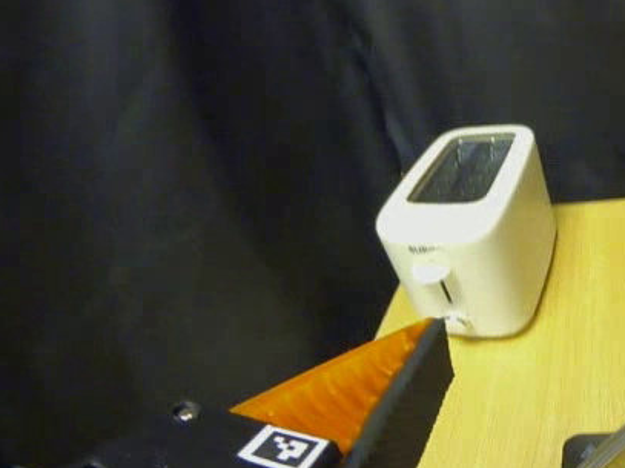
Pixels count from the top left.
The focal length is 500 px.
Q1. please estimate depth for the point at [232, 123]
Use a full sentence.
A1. In camera coordinates, the point at [232, 123] has a depth of 47.6 cm.

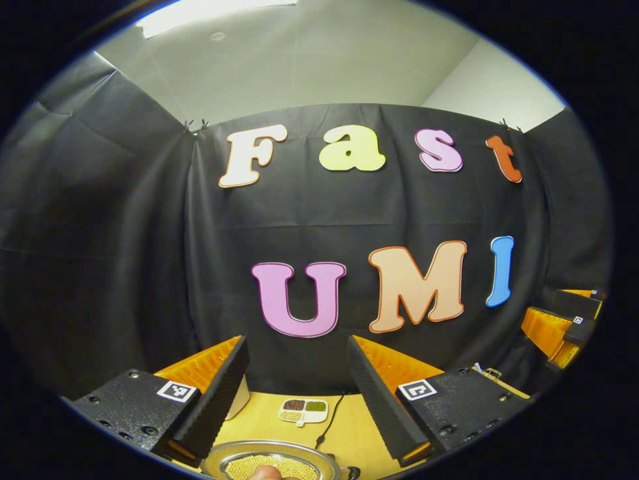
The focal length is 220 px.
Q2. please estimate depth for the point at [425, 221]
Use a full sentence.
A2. In camera coordinates, the point at [425, 221] has a depth of 64.0 cm.

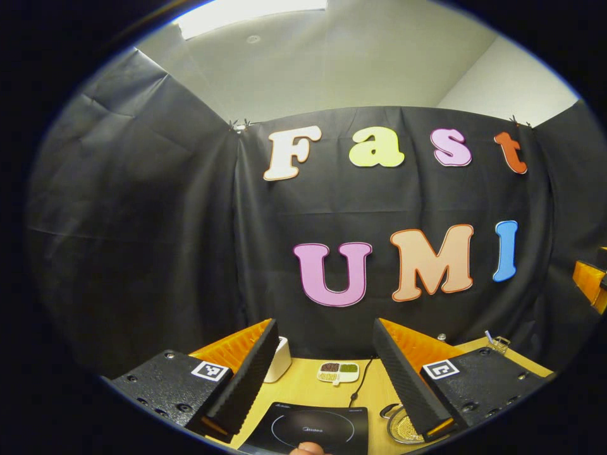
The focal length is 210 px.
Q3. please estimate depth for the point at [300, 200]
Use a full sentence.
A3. In camera coordinates, the point at [300, 200] has a depth of 81.0 cm.

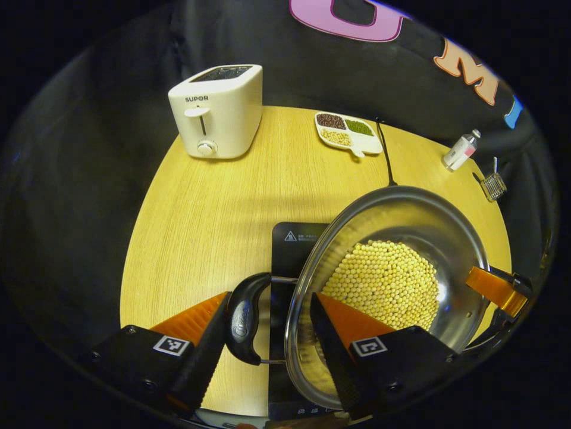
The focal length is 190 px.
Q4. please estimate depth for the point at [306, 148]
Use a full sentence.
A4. In camera coordinates, the point at [306, 148] has a depth of 37.0 cm.

